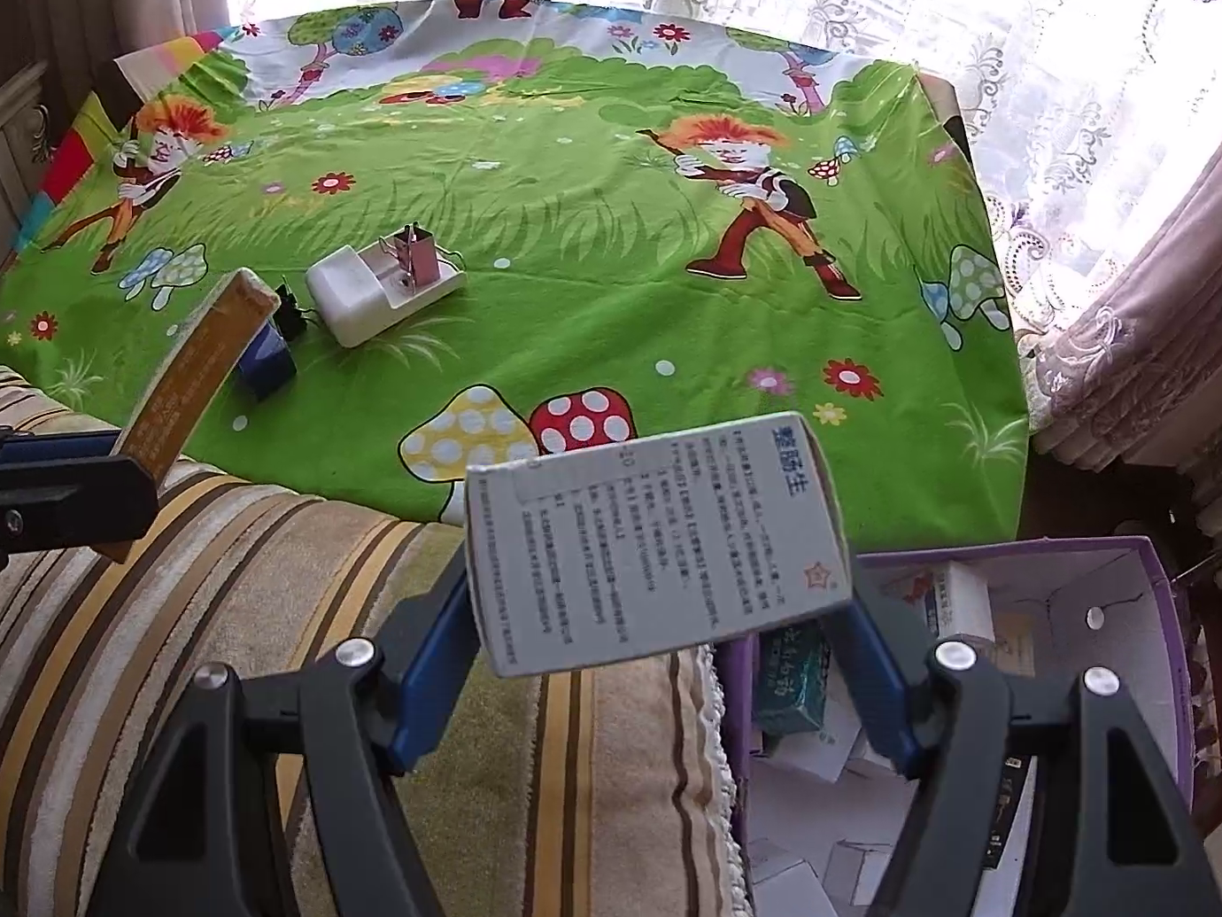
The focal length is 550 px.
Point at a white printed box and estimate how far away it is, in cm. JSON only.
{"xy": [649, 549], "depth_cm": 9.3}
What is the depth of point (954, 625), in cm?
21.2
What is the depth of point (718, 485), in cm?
9.8
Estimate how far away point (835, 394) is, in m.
0.288
